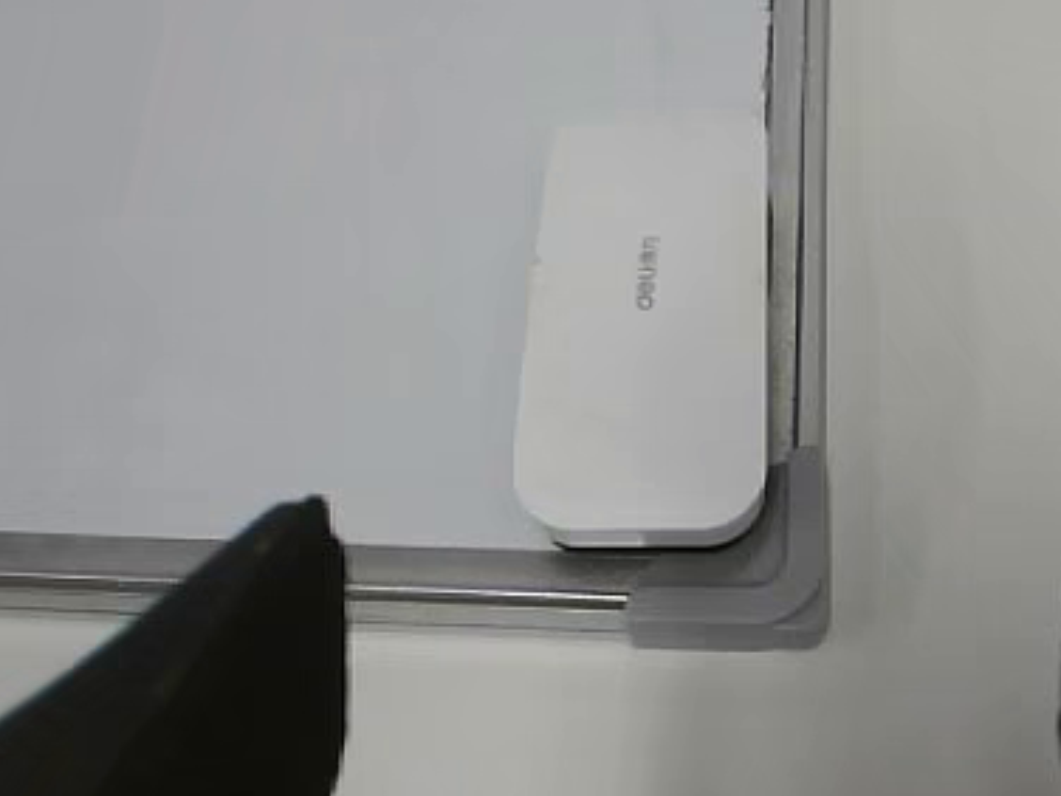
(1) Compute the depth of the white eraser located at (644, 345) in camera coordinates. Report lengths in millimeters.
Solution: 352 mm.
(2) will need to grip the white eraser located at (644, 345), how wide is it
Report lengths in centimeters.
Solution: 6 cm.
